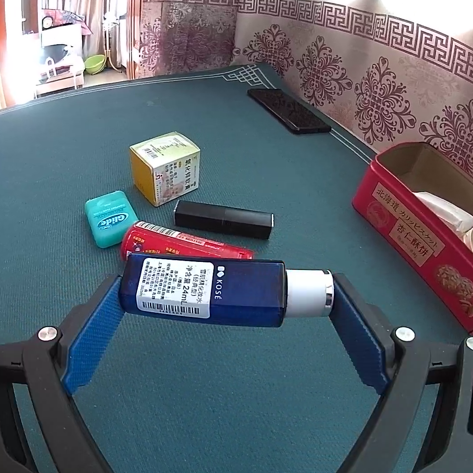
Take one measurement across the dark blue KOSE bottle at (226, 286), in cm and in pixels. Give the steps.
Actual span ≈ 2.6 cm
Endpoints: (224, 324), (228, 258)
Span in the image = √((228 - 224)² + (324 - 258)²) = 66 px
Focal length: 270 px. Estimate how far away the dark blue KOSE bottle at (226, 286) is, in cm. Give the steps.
Distance = focal length · actual span / span in the image = 270 · 2.6 / 66 = 10.6 cm
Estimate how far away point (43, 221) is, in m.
0.215
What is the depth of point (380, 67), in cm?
32.8
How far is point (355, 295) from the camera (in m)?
0.091
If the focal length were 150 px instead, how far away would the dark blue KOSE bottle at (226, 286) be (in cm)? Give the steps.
Distance = focal length · actual span / span in the image = 150 · 2.6 / 66 = 5.9 cm
